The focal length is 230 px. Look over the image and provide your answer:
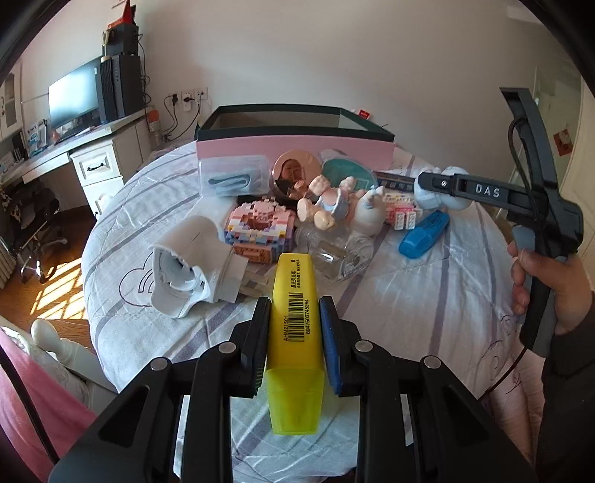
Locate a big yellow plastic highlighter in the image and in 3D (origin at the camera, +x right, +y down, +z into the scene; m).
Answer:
(294, 334), at (0.001, 0.037, 0.089)

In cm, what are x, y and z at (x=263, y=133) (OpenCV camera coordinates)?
(-3.7, -13.9, 26.1)

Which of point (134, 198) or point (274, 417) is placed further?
point (134, 198)

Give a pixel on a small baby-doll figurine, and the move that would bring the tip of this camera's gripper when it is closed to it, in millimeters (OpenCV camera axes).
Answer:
(327, 204), offset (25, -63, 32)

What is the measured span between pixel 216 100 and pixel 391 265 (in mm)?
1427

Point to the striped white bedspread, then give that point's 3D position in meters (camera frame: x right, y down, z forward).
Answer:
(409, 297), at (0.082, 0.037, 0.143)

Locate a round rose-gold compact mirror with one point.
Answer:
(296, 175)

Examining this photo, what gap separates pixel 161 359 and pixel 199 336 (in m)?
0.056

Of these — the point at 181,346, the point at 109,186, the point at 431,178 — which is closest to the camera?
the point at 181,346

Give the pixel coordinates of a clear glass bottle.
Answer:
[335, 253]

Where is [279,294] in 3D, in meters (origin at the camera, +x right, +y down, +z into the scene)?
(-0.006, 0.024, 0.110)

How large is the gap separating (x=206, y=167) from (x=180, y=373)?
16.1 centimetres

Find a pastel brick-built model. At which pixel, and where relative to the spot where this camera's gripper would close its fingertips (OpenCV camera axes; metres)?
(257, 230), offset (-0.025, -0.045, 0.030)

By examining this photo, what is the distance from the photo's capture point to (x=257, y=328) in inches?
3.27

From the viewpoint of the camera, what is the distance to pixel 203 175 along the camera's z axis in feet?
0.575

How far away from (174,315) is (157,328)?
15mm

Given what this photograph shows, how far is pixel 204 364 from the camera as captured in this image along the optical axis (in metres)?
0.062

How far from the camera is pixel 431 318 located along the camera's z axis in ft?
0.424

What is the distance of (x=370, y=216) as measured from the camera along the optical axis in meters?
0.175

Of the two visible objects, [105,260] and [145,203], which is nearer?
[105,260]

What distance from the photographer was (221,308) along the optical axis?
13.2 centimetres

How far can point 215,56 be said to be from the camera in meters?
0.944

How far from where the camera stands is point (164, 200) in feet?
0.720
